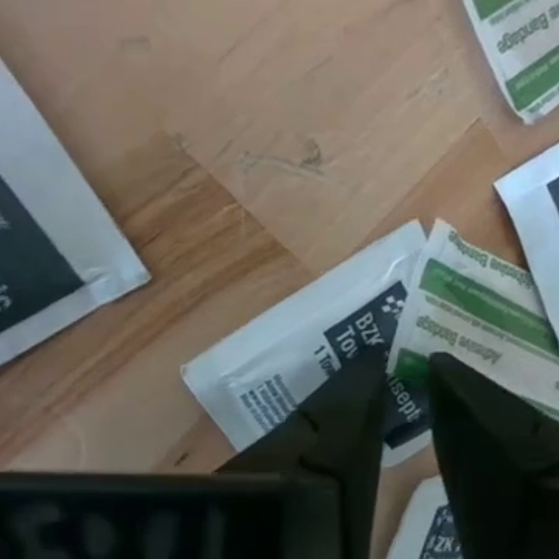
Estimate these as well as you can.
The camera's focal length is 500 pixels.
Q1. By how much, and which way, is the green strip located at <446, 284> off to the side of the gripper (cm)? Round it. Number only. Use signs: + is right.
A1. +1

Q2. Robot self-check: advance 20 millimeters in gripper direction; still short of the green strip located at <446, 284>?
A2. no

